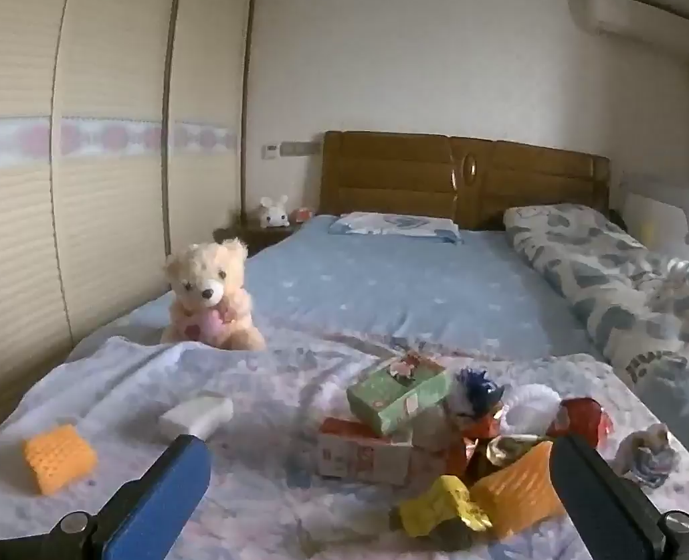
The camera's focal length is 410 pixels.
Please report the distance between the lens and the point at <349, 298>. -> 1114 millimetres.
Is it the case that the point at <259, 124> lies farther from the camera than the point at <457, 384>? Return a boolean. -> True
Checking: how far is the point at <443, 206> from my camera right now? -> 2356 millimetres.
